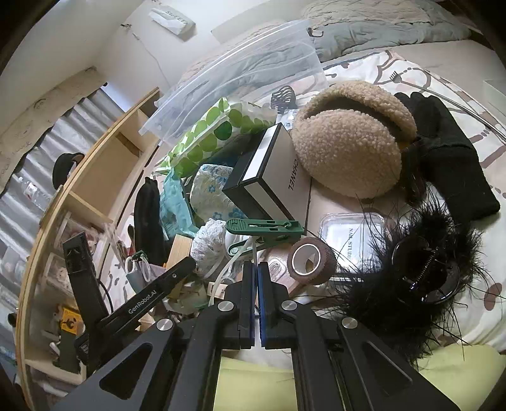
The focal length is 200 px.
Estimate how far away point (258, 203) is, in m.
0.194
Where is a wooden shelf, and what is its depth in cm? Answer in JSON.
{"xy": [104, 177], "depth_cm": 86.2}
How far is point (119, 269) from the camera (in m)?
0.429
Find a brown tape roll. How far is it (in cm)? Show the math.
Position in the image: (311, 261)
Endpoints: (308, 284), (315, 237)
Size in pixels = √((315 - 308)² + (284 - 237)²) = 48 px
Actual size ≈ 4.2 cm
Depth = focal length · actual size / size in pixels = 200 · 4.2 / 48 = 17.5 cm
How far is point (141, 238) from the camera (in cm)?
32.4
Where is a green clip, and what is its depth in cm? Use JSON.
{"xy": [262, 228], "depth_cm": 12.4}
